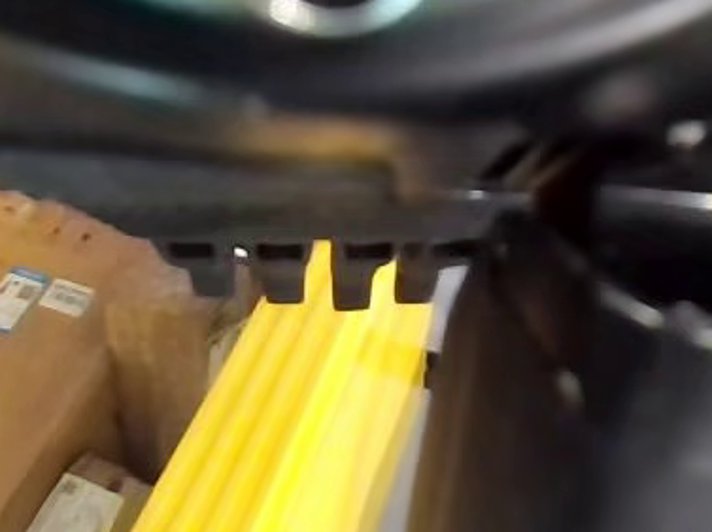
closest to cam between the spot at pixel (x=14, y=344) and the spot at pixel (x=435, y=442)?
spot at pixel (x=435, y=442)
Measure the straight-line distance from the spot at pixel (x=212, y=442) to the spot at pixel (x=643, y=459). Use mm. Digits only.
198
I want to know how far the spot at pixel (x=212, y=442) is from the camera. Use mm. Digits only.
216
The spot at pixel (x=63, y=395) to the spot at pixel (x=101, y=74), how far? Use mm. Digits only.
446
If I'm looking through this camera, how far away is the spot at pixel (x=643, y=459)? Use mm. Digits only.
44
